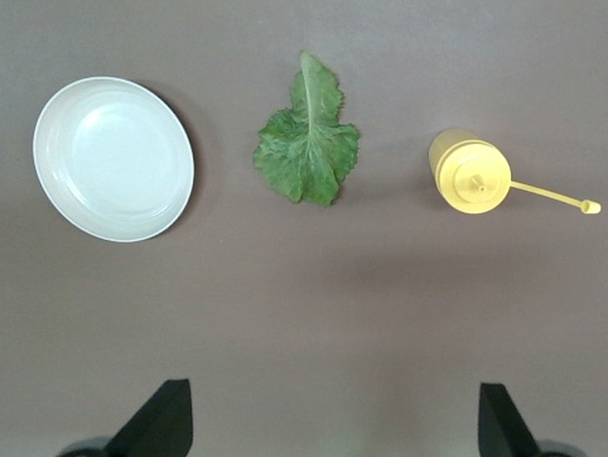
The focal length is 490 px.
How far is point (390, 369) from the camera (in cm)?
65.2
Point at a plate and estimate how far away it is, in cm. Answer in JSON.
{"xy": [112, 154], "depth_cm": 60.1}
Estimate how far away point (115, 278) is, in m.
0.65
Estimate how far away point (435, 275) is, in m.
0.61
